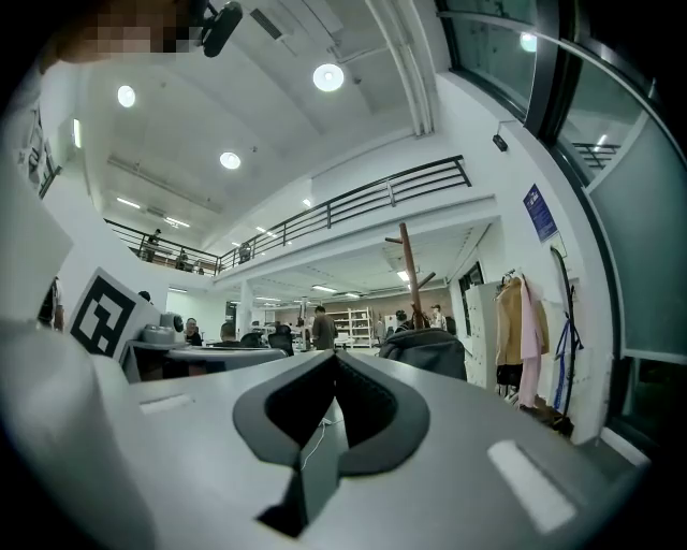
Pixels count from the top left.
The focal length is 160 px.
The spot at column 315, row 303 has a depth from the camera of 6.2m.
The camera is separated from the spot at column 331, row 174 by 3.6m.
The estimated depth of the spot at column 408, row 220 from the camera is 2.2m.
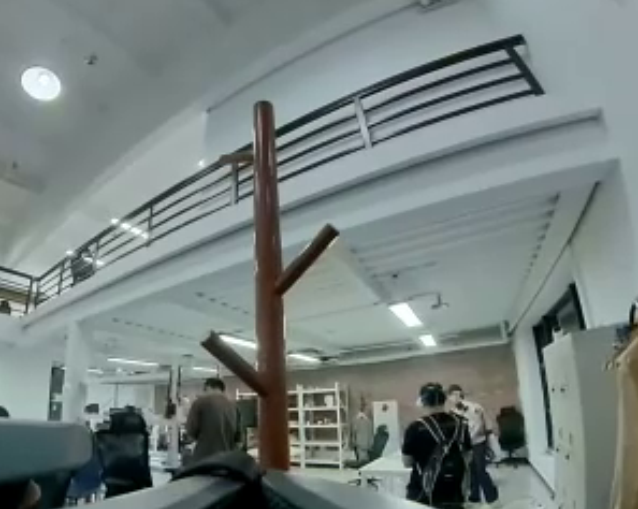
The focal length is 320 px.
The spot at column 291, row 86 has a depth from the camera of 3.4m.
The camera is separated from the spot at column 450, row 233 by 2.9m.
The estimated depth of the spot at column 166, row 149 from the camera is 4.5m.
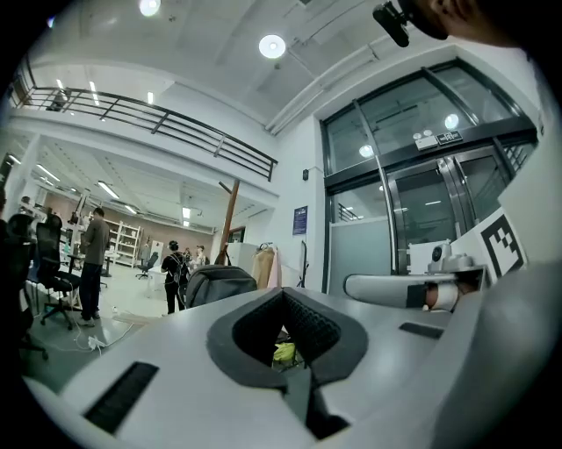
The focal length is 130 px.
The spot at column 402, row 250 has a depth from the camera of 1.2m.
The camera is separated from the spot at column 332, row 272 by 1.9m.
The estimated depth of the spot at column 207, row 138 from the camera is 2.2m.
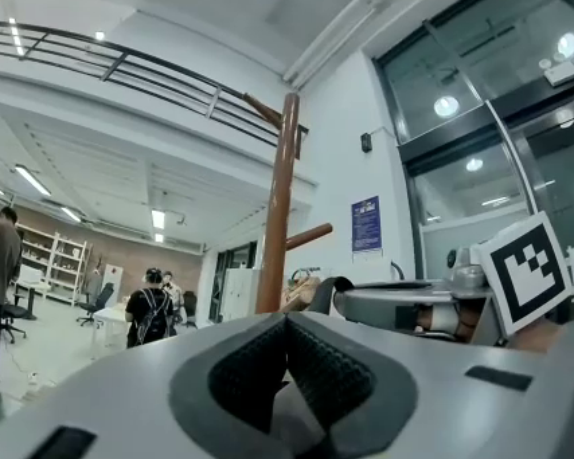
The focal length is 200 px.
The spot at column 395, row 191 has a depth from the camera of 1.5m.
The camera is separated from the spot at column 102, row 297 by 3.6m.
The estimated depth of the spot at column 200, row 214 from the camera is 3.8m.
